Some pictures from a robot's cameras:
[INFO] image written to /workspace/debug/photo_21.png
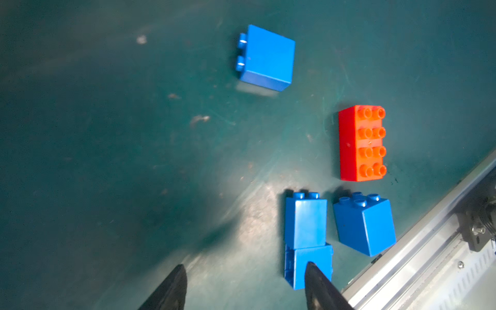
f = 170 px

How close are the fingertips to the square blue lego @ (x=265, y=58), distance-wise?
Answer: Roughly 12.9 centimeters.
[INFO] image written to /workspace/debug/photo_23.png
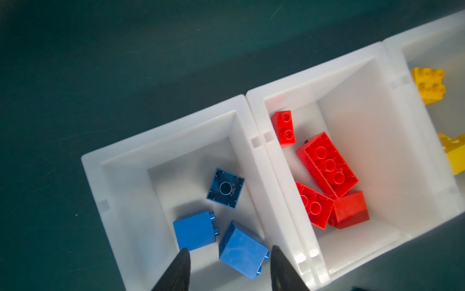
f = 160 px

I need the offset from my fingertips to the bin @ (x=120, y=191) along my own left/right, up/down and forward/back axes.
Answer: Left: 8.0 centimeters; up: 1.0 centimeters; forward: 3.6 centimeters.
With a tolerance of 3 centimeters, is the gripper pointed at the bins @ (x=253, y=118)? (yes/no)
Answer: No.
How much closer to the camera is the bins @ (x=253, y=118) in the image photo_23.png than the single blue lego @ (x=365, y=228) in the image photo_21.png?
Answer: 2.4 centimeters.
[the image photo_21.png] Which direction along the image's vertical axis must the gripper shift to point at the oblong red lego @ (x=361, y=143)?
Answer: Up.
